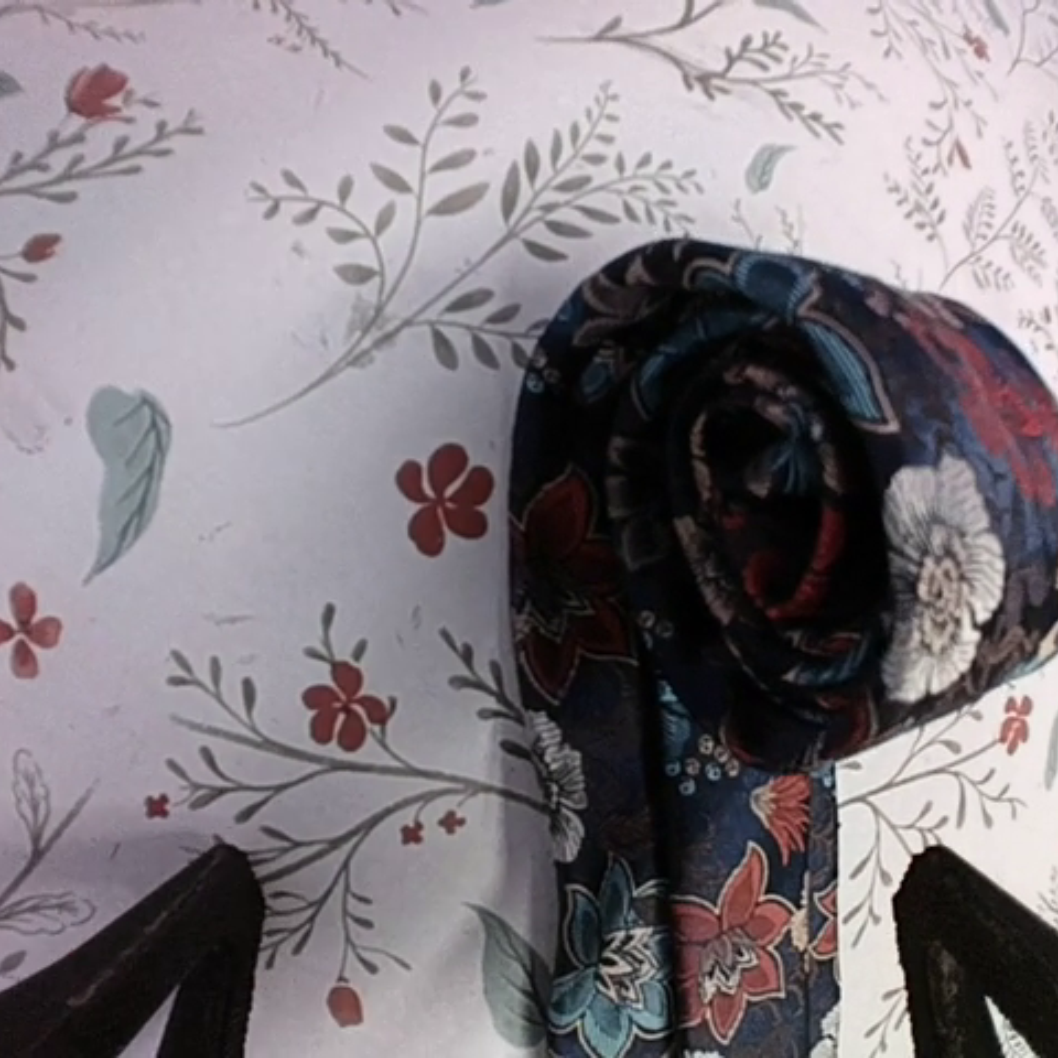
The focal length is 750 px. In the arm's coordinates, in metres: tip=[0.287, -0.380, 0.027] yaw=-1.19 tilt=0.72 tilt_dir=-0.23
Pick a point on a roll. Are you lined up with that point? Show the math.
Roll: pixel (827, 508)
Going straight down, the gripper lands at: (513, 851)
Offset right in the picture ≈ 0.012 m
Offset up in the picture ≈ 0.050 m
Picture right, in the arm's axes = (cos(yaw), sin(yaw)) = (cos(-1.19), sin(-1.19)) = (0.372, -0.928)
Picture up, in the arm's axes = (-sin(yaw), cos(yaw)) = (0.928, 0.372)
Move = offset right · picture right + offset up · picture up = 0.012 · (0.372, -0.928) + 0.050 · (0.928, 0.372) = (0.051, 0.007) m
New position = tip + move = (0.287, -0.380) + (0.051, 0.007) = (0.338, -0.373) m
Length of the move = √(0.051² + 0.007²) = 0.051 m
Lined up (within 0.02 m)? 0.051 ≥ 0.02, so no
